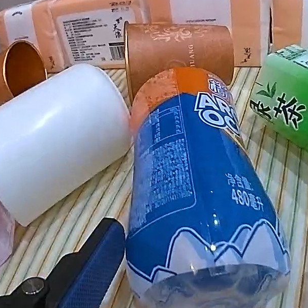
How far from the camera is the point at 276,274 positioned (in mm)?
103

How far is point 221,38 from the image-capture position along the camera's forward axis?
234 millimetres

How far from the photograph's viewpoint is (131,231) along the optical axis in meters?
0.122

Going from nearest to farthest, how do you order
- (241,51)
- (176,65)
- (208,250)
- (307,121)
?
(208,250) < (307,121) < (176,65) < (241,51)

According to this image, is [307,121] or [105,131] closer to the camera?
[307,121]

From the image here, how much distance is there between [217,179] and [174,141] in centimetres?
3.0

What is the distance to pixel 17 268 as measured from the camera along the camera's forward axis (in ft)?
0.602

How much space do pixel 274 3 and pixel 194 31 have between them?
75 mm

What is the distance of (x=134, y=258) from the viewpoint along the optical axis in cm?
11.4

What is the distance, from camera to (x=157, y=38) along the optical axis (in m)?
0.230

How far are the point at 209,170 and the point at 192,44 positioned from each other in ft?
0.468

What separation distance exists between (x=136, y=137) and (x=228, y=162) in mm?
59

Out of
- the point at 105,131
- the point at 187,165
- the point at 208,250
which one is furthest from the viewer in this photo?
the point at 105,131

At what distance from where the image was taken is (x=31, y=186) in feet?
0.574

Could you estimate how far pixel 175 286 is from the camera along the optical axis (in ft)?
0.339

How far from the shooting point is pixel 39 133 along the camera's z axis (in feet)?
0.569

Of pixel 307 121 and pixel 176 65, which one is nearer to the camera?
pixel 307 121

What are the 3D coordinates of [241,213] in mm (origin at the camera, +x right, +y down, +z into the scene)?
(30, 21, 107)

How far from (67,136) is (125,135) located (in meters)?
0.041

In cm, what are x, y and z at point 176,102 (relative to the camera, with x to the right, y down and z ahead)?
(1.1, -2.6, 15.9)

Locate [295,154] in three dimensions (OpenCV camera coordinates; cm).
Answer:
(9.5, 0.1, 19.7)

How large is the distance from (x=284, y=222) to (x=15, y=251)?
175mm

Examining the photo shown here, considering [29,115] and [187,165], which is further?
[29,115]
